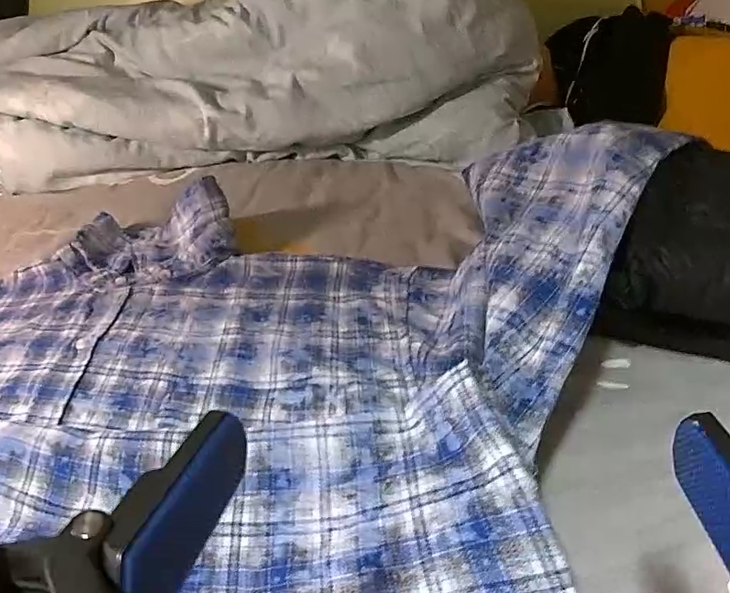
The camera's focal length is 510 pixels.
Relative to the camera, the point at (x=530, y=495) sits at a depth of 0.208 metres.
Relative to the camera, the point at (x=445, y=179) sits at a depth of 0.613 metres.
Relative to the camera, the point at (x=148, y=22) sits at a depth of 0.732 metres.
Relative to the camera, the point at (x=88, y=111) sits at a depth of 0.620 metres.
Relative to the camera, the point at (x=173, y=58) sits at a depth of 0.690 metres.
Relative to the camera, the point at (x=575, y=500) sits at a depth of 0.220 metres.
